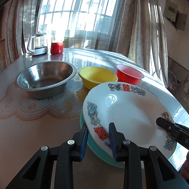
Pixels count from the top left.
The white patterned plate at pixel (128,113) vs the steel bowl at pixel (45,78): is the first one nearer the camera? Reply YES or NO.
YES
Which of these two is further from the camera: the yellow bowl at pixel (97,76), the red mug at pixel (56,47)? Tell me briefly.
The red mug, by depth.
Let me know the depth of the point at (141,71). Tell me briefly.
Estimated at 511 millimeters.
Distance from camera: which is greater, the point at (32,122) or the point at (146,38)? Answer in a sentence.
The point at (146,38) is further.
Which is closer to the camera if you compare the point at (56,124) and the point at (61,150)? Answer in a sentence.
The point at (61,150) is closer.
